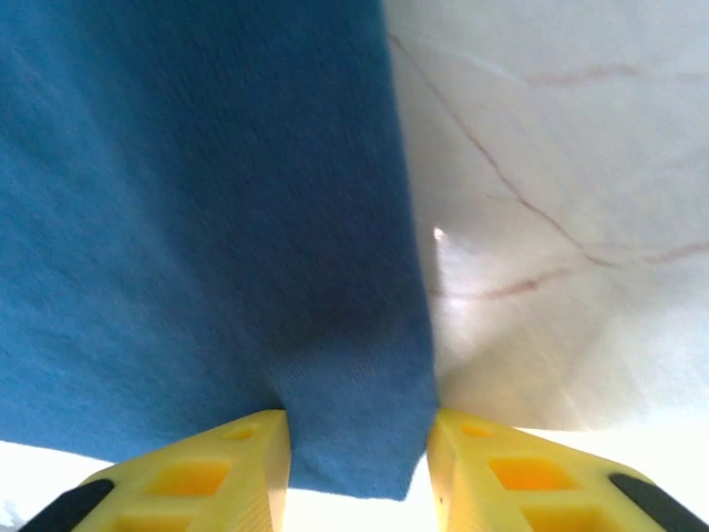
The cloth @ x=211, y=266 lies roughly 5 cm from the fingertips.
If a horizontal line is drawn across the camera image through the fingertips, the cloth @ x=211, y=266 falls above it.
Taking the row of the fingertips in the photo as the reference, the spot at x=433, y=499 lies below it.
